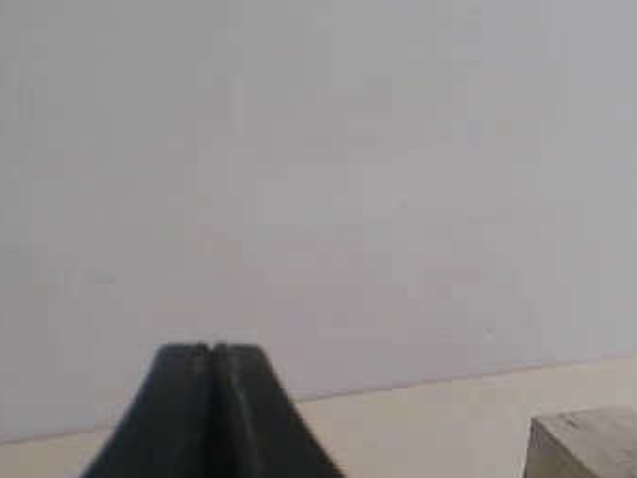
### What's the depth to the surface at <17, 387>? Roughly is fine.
0.68 m.

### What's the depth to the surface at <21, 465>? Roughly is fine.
0.67 m.

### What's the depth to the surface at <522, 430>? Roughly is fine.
0.77 m.

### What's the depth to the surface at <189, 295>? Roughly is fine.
0.71 m.

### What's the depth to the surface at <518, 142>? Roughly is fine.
0.77 m.

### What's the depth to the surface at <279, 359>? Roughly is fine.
0.76 m.

